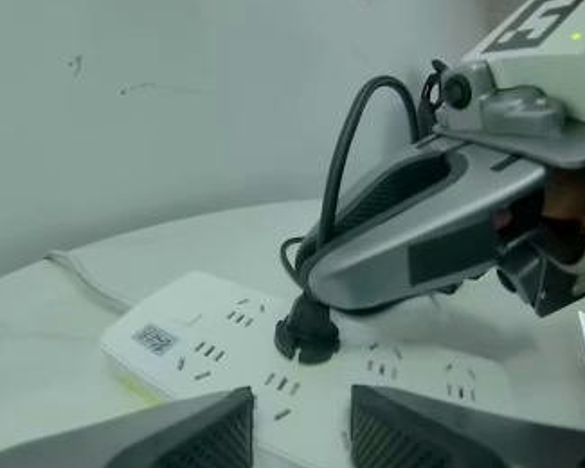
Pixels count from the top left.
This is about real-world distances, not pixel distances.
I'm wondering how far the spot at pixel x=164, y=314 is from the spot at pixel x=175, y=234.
21.9 cm.
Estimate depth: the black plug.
12.0 cm.
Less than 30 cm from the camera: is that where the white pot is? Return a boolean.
Not in view.
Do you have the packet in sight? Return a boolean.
False
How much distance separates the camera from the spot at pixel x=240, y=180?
46.4 cm.
